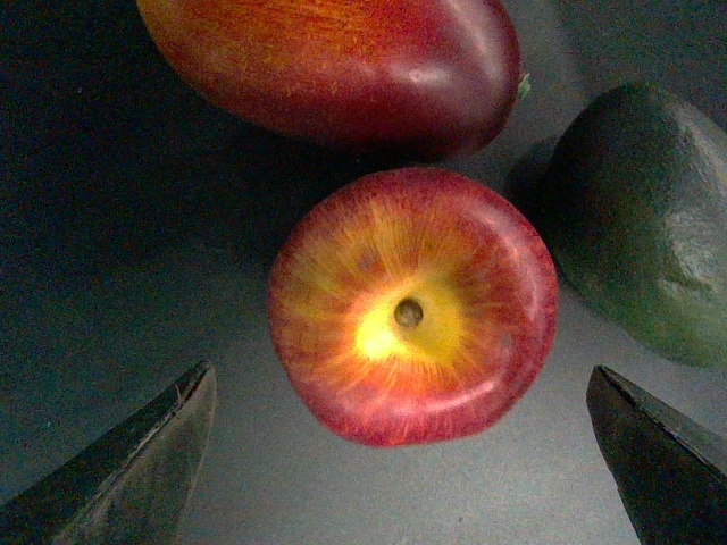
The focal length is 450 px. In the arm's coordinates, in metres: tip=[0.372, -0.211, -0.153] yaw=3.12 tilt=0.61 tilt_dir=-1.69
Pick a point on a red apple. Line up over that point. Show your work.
Red apple: pixel (411, 304)
Going straight down, the gripper lands at: (399, 379)
Gap right in the picture ≈ 0.003 m
Gap up in the picture ≈ 0.016 m
Picture right, in the arm's axes = (cos(yaw), sin(yaw)) = (cos(3.12), sin(3.12)) = (-1.000, 0.022)
Picture up, in the arm's axes = (-sin(yaw), cos(yaw)) = (-0.022, -1.000)
Move = gap right × picture right + gap up × picture up = 0.003 × (-1.000, 0.022) + 0.016 × (-0.022, -1.000) = (-0.003, -0.016) m
Goal = tip + move = (0.372, -0.211) + (-0.003, -0.016) = (0.369, -0.227) m
Length of the move = √((-0.003)² + (-0.016)²) = 0.016 m
Lined up before moving (within 0.02 m)? 0.016 < 0.02, so yes
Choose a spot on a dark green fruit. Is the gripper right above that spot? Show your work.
Dark green fruit: pixel (648, 217)
Going straight down, the gripper lands at: (399, 379)
Gap right in the picture ≈ 0.067 m
Gap up in the picture ≈ 0.040 m
Picture right, in the arm's axes = (cos(yaw), sin(yaw)) = (cos(3.12), sin(3.12)) = (-1.000, 0.022)
Picture up, in the arm's axes = (-sin(yaw), cos(yaw)) = (-0.022, -1.000)
Move = gap right × picture right + gap up × picture up = 0.067 × (-1.000, 0.022) + 0.040 × (-0.022, -1.000) = (-0.068, -0.039) m
Goal = tip + move = (0.372, -0.211) + (-0.068, -0.039) = (0.304, -0.250) m
Length of the move = √((-0.068)² + (-0.039)²) = 0.078 m
Lined up (within 0.02 m)? 0.078 ≥ 0.02, so no
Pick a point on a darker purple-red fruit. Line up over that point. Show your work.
Darker purple-red fruit: pixel (342, 63)
Going straight down, the gripper lands at: (399, 379)
Gap right in the picture ≈ -0.014 m
Gap up in the picture ≈ 0.070 m
Picture right, in the arm's axes = (cos(yaw), sin(yaw)) = (cos(3.12), sin(3.12)) = (-1.000, 0.022)
Picture up, in the arm's axes = (-sin(yaw), cos(yaw)) = (-0.022, -1.000)
Move = gap right × picture right + gap up × picture up = -0.014 × (-1.000, 0.022) + 0.070 × (-0.022, -1.000) = (0.012, -0.070) m
Goal = tip + move = (0.372, -0.211) + (0.012, -0.070) = (0.384, -0.281) m
Length of the move = √(0.012² + (-0.070)²) = 0.071 m
Lined up before moving (within 0.02 m)? 0.071 ≥ 0.02, so no
